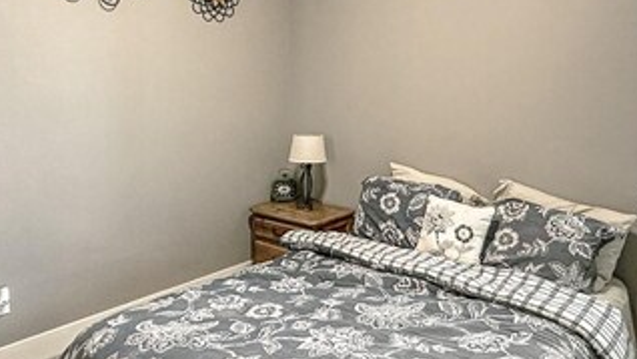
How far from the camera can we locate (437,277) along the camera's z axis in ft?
7.00

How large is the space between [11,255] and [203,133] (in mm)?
1176

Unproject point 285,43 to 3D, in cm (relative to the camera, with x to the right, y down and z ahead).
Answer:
(-23, -95, 359)

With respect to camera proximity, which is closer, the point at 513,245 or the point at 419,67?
the point at 513,245

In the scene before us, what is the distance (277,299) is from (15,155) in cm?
143

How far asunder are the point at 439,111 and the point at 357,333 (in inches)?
61.4

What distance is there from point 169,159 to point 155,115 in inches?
10.8

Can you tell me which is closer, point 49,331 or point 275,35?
point 49,331

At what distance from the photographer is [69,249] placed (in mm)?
2739

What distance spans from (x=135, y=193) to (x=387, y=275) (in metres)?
1.51

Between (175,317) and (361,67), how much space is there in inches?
76.9

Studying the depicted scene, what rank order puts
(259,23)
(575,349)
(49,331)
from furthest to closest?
(259,23), (49,331), (575,349)

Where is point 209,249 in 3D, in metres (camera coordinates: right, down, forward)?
(-0.67, 0.42, 3.39)

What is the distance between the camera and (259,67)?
3460 mm

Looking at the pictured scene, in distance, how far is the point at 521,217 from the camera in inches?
91.7

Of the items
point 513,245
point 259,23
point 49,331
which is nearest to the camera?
point 513,245

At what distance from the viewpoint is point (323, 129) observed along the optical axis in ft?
11.6

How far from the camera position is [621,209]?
2.39 m

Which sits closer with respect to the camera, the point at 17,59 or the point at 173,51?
the point at 17,59

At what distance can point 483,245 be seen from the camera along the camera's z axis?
240 centimetres

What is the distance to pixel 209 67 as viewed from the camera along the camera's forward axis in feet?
10.4

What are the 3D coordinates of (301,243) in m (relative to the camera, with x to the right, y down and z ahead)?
(-0.08, 0.29, 2.60)

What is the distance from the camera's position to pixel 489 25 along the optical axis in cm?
266
